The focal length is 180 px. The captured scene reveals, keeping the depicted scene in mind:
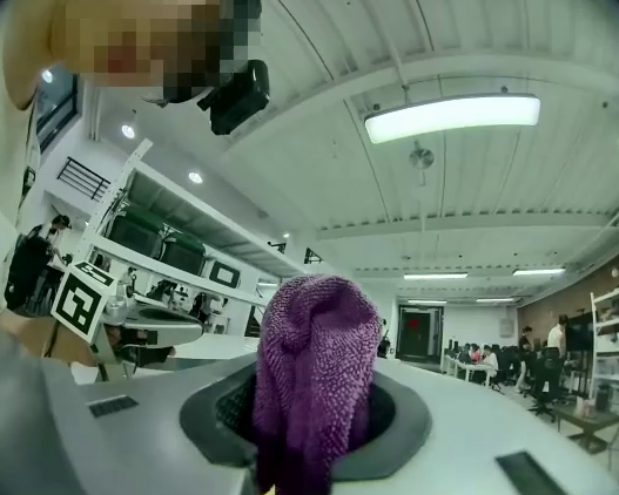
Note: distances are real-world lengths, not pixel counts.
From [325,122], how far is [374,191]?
1.02m

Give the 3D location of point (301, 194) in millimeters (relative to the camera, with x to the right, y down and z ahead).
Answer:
(-111, -736, 2401)

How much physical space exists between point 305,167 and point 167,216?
1.49m

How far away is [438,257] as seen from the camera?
3.18 metres

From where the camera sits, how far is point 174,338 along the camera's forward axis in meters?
0.17

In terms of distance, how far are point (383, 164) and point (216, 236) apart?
175.5 centimetres

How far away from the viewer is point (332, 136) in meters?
1.55

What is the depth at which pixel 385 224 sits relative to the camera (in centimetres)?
254.0

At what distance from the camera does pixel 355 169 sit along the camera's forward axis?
1.86 m

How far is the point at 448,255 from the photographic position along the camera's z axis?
3.01 metres

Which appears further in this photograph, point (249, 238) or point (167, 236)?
point (249, 238)

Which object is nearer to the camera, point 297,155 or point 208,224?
point 208,224

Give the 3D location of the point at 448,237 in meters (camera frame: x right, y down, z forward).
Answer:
(2.285, -0.202, 2.526)

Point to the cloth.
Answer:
(317,357)

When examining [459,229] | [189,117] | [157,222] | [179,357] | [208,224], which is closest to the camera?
[179,357]

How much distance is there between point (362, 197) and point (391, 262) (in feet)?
7.23

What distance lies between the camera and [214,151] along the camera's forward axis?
1.84 metres

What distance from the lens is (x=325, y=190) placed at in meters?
2.26
